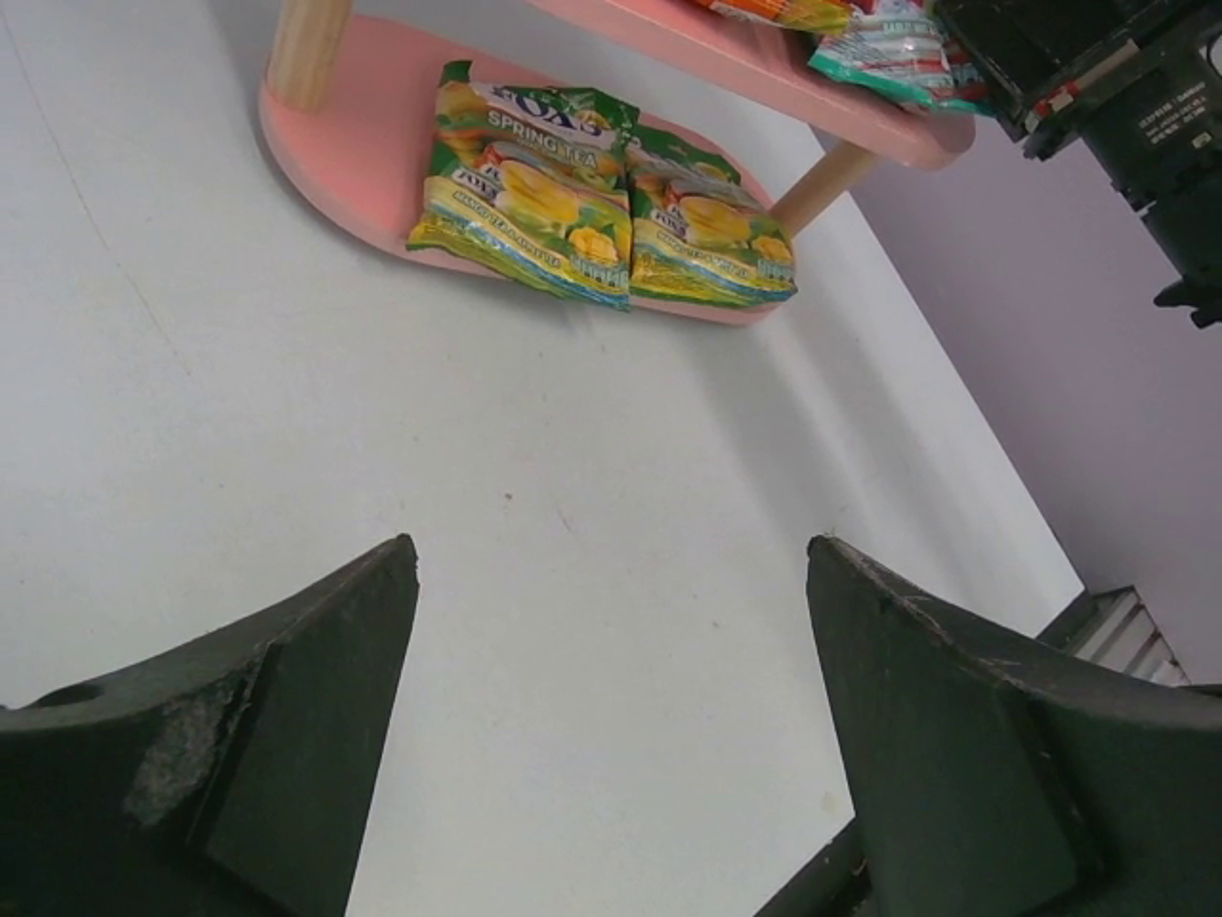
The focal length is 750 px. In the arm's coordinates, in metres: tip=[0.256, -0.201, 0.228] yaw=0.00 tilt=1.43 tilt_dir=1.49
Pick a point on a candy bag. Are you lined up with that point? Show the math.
Candy bag: pixel (527, 182)
Going straight down, the gripper lands at: (348, 733)
Gap right in the picture ≈ 0.032 m
Gap up in the picture ≈ 0.293 m
Picture right, in the arm's axes = (cos(yaw), sin(yaw)) = (cos(0.00), sin(0.00)) = (1.000, 0.000)
Picture up, in the arm's axes = (-sin(yaw), cos(yaw)) = (0.000, 1.000)
Move = gap right · picture right + gap up · picture up = 0.032 · (1.000, 0.000) + 0.293 · (0.000, 1.000) = (0.032, 0.293) m
New position = tip + move = (0.256, -0.201) + (0.032, 0.293) = (0.288, 0.092) m
Length of the move = √(0.032² + 0.293²) = 0.295 m
Lined up (within 0.02 m)? 0.295 ≥ 0.02, so no
